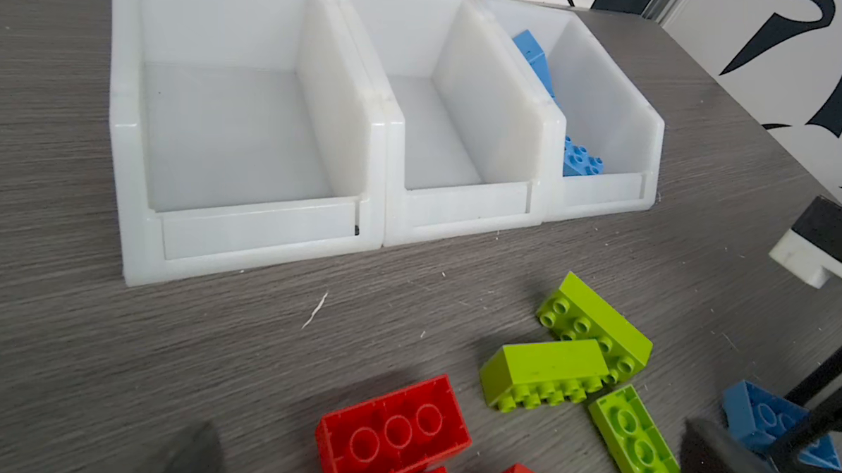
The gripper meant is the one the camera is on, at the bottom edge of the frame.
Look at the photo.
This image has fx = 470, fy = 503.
Q1. How far to the left or right of where the gripper is pointing is the blue brick seen at (x=759, y=414)?
a. left: 20.0 cm
b. right: 20.0 cm
A1. b.

Q2. How much farther forward along the approach axis is the blue brick seen at (x=759, y=414) than the fingertips?
a. 29.0 cm
b. 60.0 cm
c. 14.0 cm
d. 6.8 cm
A2. c.

